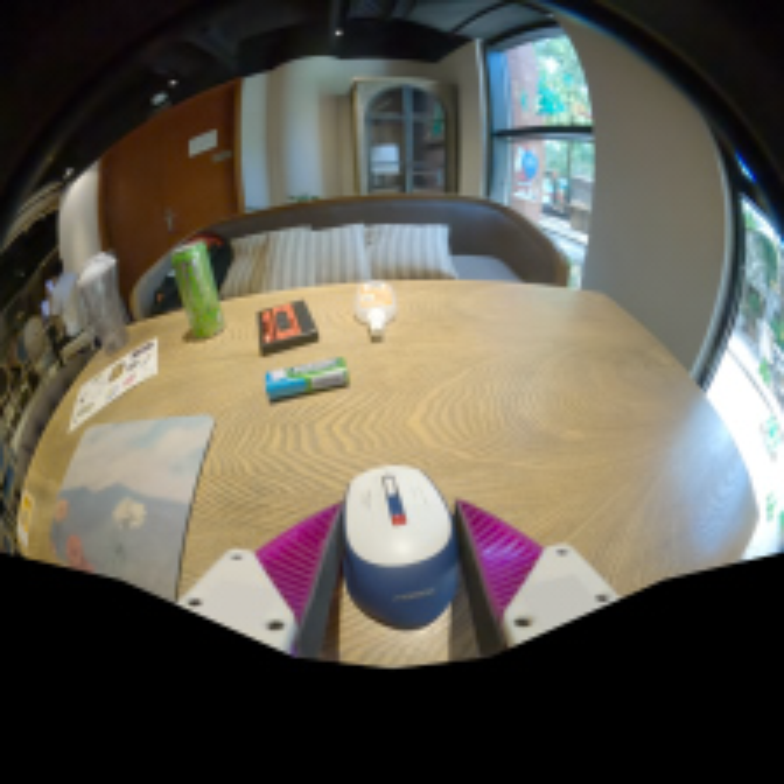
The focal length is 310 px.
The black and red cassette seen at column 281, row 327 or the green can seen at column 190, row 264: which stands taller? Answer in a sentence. It's the green can.
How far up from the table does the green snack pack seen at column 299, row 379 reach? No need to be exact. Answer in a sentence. I'd say 2 cm.
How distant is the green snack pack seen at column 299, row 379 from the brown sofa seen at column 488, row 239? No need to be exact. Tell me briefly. Looks like 130 cm.
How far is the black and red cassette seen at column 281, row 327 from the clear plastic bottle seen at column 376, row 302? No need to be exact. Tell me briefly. Close to 13 cm.
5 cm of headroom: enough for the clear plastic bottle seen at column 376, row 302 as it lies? yep
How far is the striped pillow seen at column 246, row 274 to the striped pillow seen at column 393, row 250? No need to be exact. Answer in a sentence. I get 63 cm.
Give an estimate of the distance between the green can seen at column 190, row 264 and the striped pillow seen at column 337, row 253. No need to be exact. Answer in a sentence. They're about 85 cm apart.
